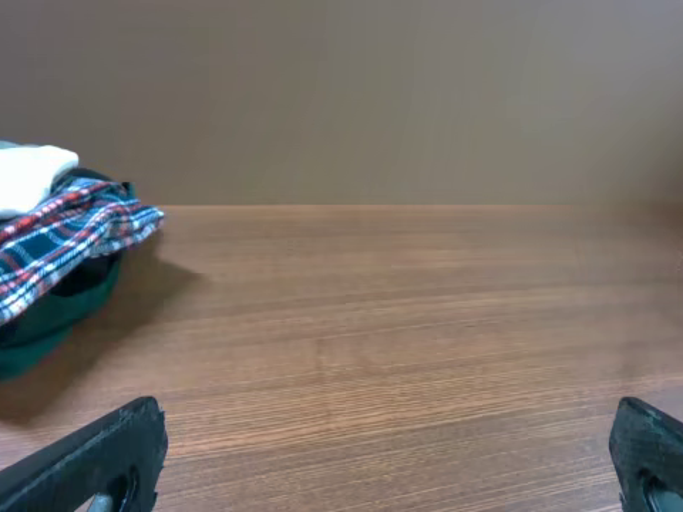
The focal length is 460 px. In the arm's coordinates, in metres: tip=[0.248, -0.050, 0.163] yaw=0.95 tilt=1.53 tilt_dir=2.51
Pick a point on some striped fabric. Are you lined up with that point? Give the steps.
Striped fabric: at (93, 221)
Going straight down, the gripper lands: below the picture
Offset right in the picture ≈ -0.217 m
Offset up in the picture ≈ 0.252 m
Picture right, in the arm's axes = (cos(yaw), sin(yaw)) = (cos(0.95), sin(0.95)) = (0.582, 0.813)
Picture up, in the arm's axes = (-sin(yaw), cos(yaw)) = (-0.813, 0.582)
Move = offset right * picture right + offset up * picture up = -0.217 * (0.582, 0.813) + 0.252 * (-0.813, 0.582) = (-0.331, -0.030) m
Goal = tip + move = (0.248, -0.050) + (-0.331, -0.030) = (-0.083, -0.080) m
Distance to move = sqrt((-0.331)^2 + (-0.030)^2) = 0.332 m
Lined up (within 0.02 m)? 0.332 >= 0.02, so no
